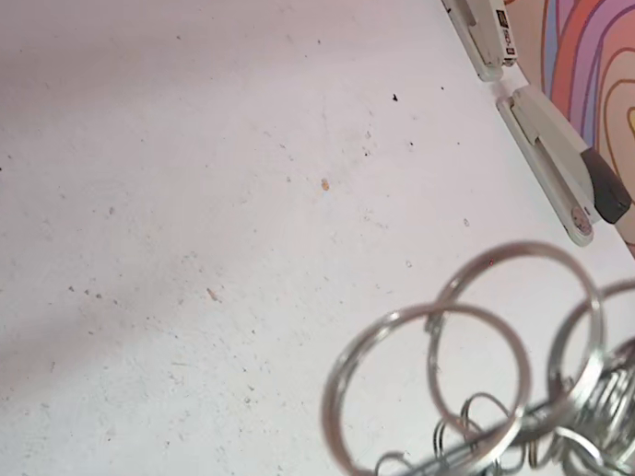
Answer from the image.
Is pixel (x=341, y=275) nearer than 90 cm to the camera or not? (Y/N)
Y
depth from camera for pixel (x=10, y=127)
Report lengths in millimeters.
340 mm
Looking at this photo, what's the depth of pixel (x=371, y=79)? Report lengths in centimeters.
49.2 cm
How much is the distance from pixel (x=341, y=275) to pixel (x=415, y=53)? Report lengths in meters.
0.230 m
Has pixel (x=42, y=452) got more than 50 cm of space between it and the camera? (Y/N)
N
